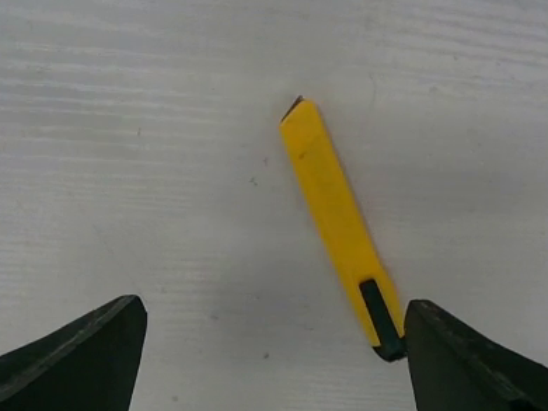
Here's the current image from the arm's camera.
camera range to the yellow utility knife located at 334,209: 17.9 cm
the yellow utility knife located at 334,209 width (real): 1.5 cm
